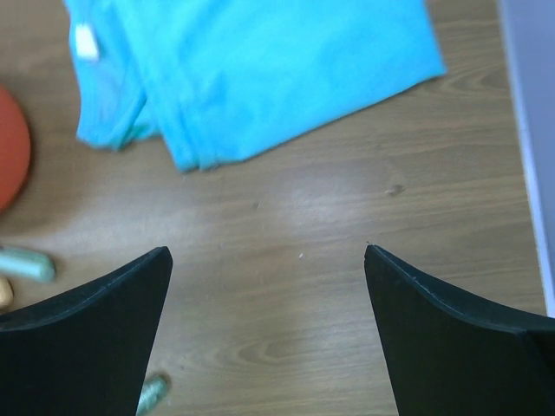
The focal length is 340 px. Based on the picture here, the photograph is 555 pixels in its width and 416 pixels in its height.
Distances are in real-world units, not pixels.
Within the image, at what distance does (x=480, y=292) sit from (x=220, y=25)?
326 mm

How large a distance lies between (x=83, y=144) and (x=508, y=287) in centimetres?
40.0

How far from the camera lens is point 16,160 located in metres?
0.275

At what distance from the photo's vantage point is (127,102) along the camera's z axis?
11.51 inches

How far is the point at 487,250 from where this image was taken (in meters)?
0.298

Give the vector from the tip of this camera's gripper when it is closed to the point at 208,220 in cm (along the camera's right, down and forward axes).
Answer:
(-5.7, -1.0, 15.2)

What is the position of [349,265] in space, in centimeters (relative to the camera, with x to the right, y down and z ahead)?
(6.1, 4.9, 29.8)

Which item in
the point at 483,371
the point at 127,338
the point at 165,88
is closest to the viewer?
the point at 483,371

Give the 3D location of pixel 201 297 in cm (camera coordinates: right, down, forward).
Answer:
(-6.8, 7.7, 29.6)

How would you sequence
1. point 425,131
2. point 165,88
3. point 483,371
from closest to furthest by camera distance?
point 483,371 < point 165,88 < point 425,131

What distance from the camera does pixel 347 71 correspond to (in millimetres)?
289

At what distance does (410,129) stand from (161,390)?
313mm

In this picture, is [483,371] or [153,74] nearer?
[483,371]

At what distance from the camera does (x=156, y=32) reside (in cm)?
28.9

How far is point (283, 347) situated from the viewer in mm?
292

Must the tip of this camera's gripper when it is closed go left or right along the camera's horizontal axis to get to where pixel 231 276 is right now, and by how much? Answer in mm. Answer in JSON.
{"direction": "left", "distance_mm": 36}

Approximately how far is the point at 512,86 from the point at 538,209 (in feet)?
0.378

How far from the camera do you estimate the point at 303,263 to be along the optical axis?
0.978 ft

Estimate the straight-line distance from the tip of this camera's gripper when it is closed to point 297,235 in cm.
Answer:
15.2

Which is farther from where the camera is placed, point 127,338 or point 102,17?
point 102,17

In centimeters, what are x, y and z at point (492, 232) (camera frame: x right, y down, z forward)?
(18.9, 2.0, 29.9)

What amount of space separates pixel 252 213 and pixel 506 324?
24.7cm

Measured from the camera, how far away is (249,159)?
12.02 inches

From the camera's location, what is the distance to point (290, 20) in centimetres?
29.4

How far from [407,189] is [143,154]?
0.782 feet

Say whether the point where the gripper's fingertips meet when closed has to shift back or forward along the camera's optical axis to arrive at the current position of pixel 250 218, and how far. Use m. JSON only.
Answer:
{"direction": "forward", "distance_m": 0.152}

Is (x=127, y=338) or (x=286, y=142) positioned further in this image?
(x=286, y=142)
